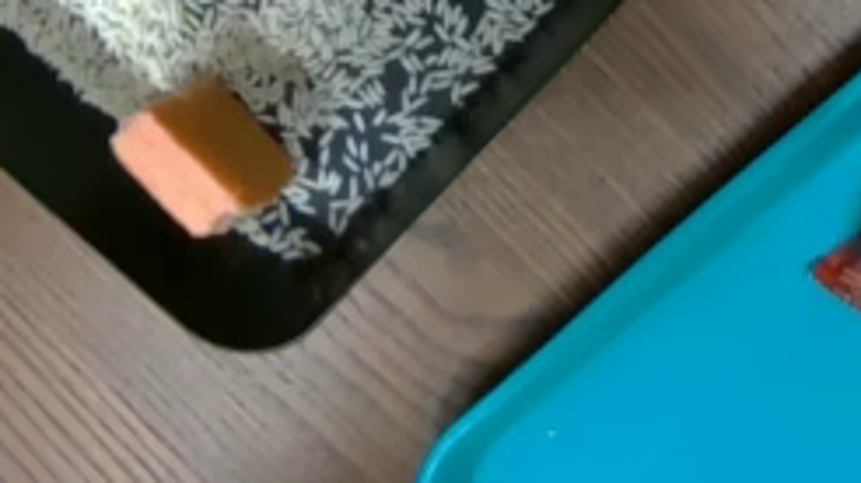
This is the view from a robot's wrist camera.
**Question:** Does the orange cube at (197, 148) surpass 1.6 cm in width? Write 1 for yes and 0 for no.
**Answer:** 1

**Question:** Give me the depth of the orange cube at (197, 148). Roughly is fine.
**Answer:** ~0.29 m

